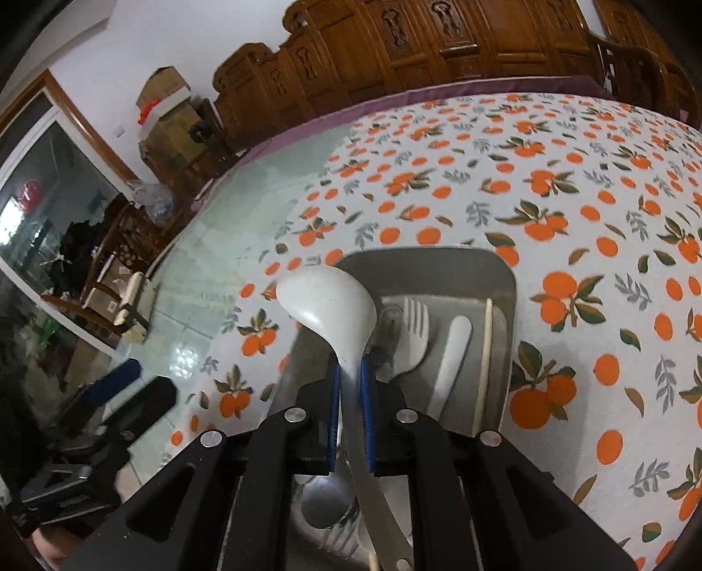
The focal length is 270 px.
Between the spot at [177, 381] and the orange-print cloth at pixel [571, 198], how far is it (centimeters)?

around 50.5 cm

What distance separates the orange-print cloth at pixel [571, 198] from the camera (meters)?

around 0.177 m

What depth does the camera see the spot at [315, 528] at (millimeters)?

around 133 mm

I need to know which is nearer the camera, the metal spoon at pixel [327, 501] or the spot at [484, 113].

the metal spoon at pixel [327, 501]

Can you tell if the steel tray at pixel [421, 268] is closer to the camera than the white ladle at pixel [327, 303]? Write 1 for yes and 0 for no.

0

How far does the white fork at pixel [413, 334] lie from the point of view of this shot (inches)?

around 6.8 in

